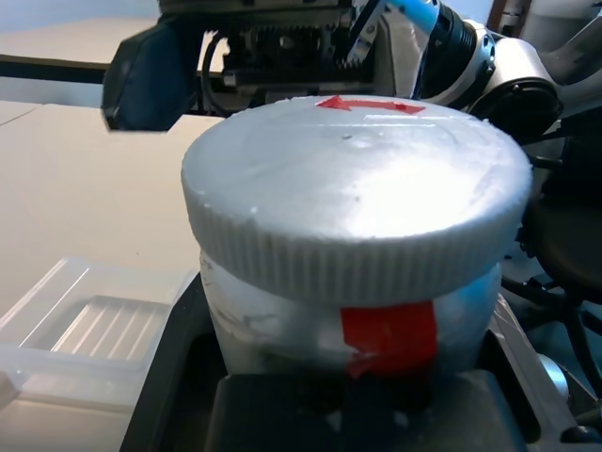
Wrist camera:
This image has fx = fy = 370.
- Find the distance between the point at <385, 138> and the camera. In inches, please. Just the number.
= 2.7
- Which sits in front relative to the camera, the point at <338, 17> or the point at <315, 431>?
= point at <315, 431>
- does the bottle at <353, 254> exceed 3 inches in distance from the camera
Yes or no?
= No
- how far away is the point at <444, 414> from the camera in this shot
In inches, please. Just the number.
= 2.2
- What distance separates the point at <234, 351> from the camera in inches? Just the number.
= 2.7
- Range to the point at <412, 334> in inches? Just the number.
= 2.3
